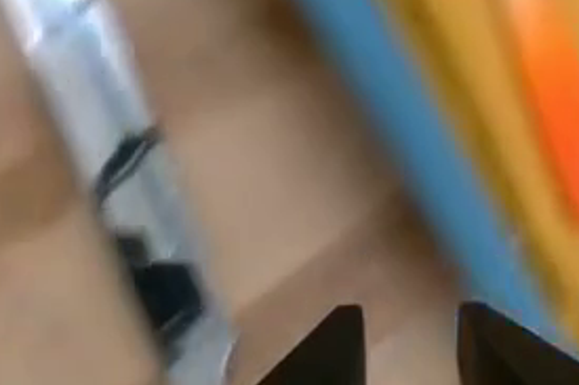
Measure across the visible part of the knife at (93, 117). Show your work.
Actual span ≈ 1.6 cm
Opposite edges: (59, 132), (142, 96)
Span in pixels = √((142 - 59)² + (132 - 96)²) = 90 px
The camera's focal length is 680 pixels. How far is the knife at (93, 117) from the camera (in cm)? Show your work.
Distance from the camera = focal length · actual span / span in pixels = 680 · 1.6 / 90 = 12.1 cm
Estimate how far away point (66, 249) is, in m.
0.123
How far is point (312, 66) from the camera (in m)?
0.134
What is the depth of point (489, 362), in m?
0.087
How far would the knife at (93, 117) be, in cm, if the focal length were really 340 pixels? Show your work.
Distance from the camera = focal length · actual span / span in pixels = 340 · 1.6 / 90 = 6.0 cm
